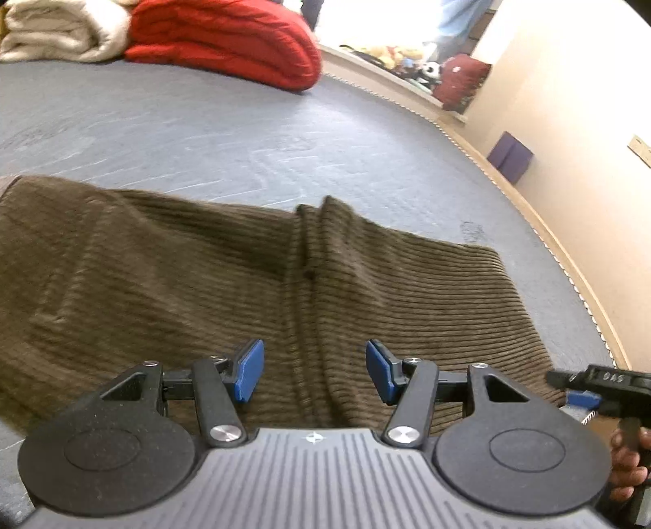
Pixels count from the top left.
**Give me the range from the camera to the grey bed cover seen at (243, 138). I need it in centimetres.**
Roughly 43.2 centimetres.

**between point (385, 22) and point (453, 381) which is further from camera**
Point (385, 22).

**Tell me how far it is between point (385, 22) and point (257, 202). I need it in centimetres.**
Roughly 171.5 centimetres.

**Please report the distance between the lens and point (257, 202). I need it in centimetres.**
Roughly 33.2 centimetres.

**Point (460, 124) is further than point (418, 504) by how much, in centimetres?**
Roughly 134.6 centimetres.

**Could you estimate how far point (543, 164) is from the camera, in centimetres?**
Roughly 117.8 centimetres.

